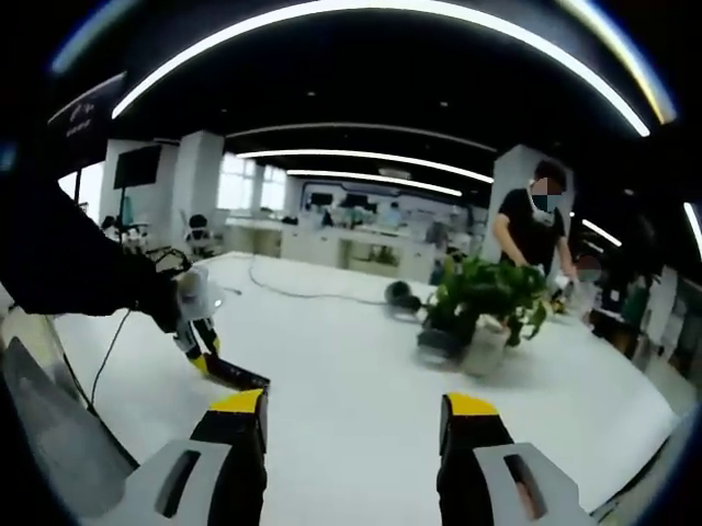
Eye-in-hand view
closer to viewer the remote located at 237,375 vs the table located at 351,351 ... The remote
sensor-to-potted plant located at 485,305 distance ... 47.6 centimeters
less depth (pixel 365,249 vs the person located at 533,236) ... The person located at 533,236
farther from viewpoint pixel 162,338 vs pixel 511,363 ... Pixel 511,363
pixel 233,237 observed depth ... 292.2 centimeters
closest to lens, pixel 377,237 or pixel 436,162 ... Pixel 377,237
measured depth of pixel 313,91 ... 206.5 centimeters
